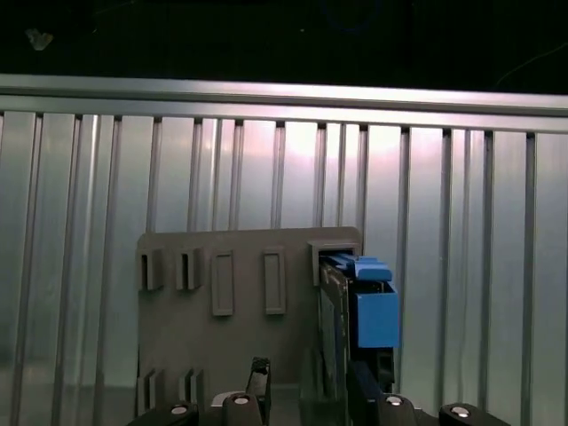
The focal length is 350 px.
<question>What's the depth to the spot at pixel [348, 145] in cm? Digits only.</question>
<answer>33.3</answer>
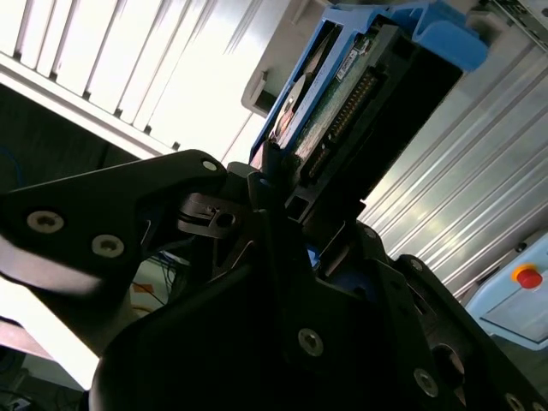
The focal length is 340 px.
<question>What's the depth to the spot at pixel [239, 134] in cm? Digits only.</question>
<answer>43.0</answer>
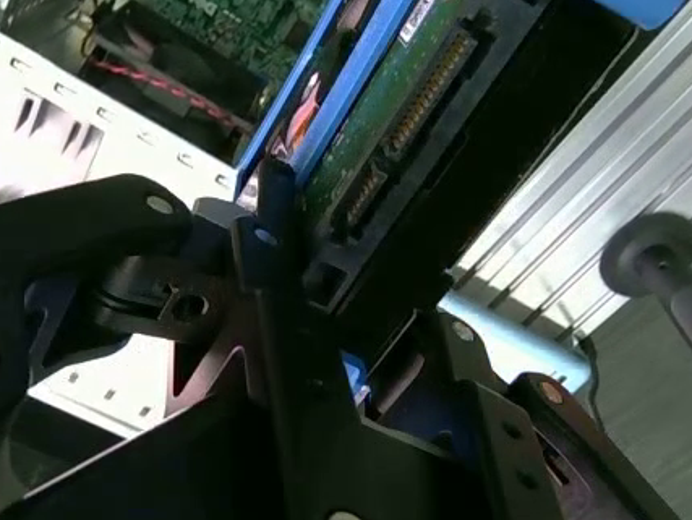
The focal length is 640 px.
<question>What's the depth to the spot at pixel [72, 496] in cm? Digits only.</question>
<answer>6.1</answer>
